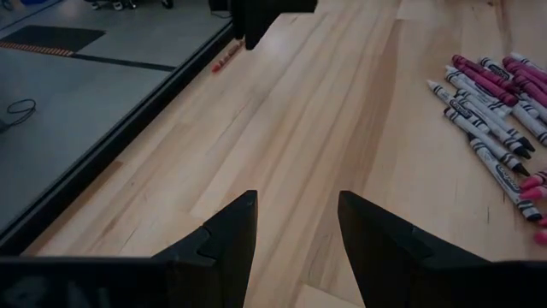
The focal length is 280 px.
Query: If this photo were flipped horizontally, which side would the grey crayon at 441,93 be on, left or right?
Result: left
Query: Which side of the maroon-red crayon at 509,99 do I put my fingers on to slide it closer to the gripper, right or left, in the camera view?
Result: right
